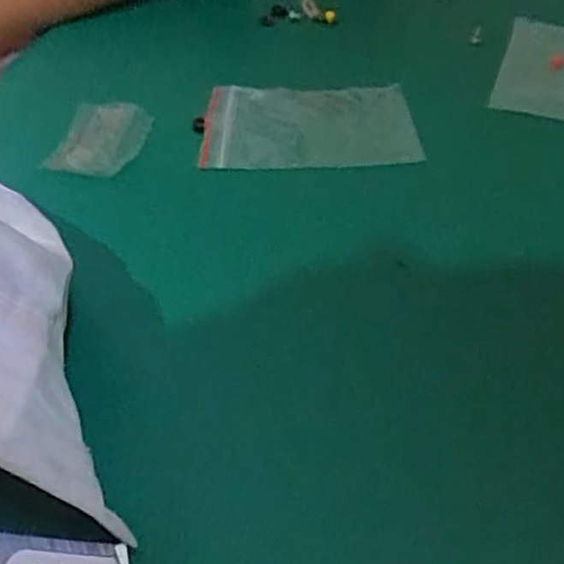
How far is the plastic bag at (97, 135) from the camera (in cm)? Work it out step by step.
Opposite edges: (42, 166), (151, 118)
Physical size ~ 6.2 cm
Apparent size = sqrt((151 - 42)**2 + (166 - 118)**2) = 119 px
Focal length ~ 650 px
Distance = focal length * physical size / apparent size = 650 * 6.2 / 119 = 33.9 cm
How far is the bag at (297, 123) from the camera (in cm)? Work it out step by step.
Opposite edges: (202, 134), (418, 133)
Physical size ~ 11.9 cm
Apparent size = sqrt((418 - 202)**2 + (134 - 133)**2) = 216 px
Distance = focal length * physical size / apparent size = 650 * 11.9 / 216 = 35.8 cm
